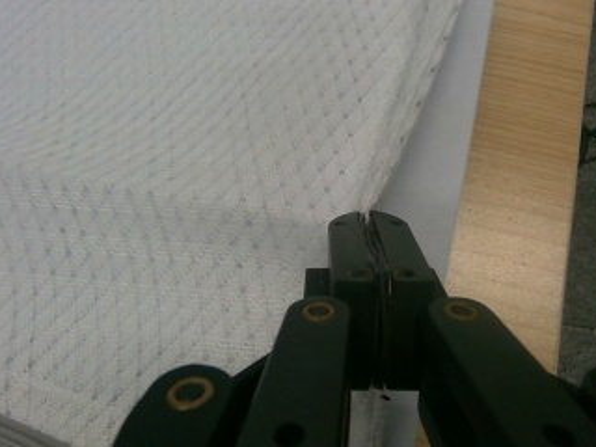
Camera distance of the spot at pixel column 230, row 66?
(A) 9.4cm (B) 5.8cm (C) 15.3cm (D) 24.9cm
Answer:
C
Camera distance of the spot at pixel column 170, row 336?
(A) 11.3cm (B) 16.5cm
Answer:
A
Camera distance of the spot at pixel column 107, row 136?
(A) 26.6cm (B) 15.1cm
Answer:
B
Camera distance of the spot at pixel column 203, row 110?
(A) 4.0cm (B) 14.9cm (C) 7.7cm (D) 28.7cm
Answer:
B
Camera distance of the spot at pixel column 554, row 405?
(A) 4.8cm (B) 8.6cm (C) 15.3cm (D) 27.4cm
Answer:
A
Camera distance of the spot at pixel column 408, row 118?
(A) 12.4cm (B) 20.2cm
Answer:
A
